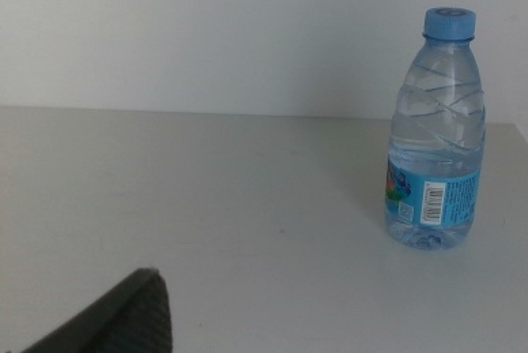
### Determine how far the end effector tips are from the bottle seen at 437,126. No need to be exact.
12 inches.

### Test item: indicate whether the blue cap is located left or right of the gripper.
Right.

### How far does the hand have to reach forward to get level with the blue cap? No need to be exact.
11 inches.

